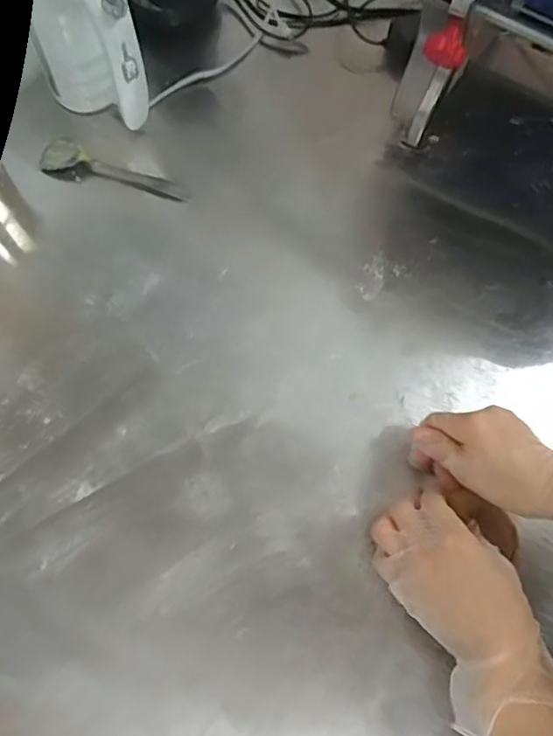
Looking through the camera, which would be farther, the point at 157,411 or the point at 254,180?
the point at 254,180

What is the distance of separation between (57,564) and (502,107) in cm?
68.4

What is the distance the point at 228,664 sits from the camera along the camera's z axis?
0.436m

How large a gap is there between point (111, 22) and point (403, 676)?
589mm

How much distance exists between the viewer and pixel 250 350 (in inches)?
20.74

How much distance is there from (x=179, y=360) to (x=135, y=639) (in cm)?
23.4

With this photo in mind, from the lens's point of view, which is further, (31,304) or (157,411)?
(31,304)

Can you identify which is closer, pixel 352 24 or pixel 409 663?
pixel 409 663

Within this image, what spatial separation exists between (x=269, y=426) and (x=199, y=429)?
0.062 meters

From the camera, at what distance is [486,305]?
56.5cm

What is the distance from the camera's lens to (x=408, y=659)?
44.3cm

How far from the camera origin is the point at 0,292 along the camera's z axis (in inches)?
24.68

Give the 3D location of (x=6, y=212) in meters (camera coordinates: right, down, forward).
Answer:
(-0.281, -0.162, 0.592)

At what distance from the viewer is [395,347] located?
0.538 metres

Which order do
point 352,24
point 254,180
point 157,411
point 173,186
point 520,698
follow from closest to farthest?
point 520,698 → point 157,411 → point 173,186 → point 352,24 → point 254,180

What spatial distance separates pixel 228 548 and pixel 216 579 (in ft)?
0.085

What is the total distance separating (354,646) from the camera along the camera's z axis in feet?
1.461

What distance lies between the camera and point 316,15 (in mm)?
681

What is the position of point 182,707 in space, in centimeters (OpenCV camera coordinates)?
(-7.0, 25.4, 42.4)

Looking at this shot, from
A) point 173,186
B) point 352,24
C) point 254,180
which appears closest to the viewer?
point 173,186

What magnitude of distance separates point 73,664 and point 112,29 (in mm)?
523

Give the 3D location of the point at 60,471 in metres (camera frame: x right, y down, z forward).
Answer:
(-0.184, 0.088, 0.484)

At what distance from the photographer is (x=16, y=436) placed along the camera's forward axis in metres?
0.493
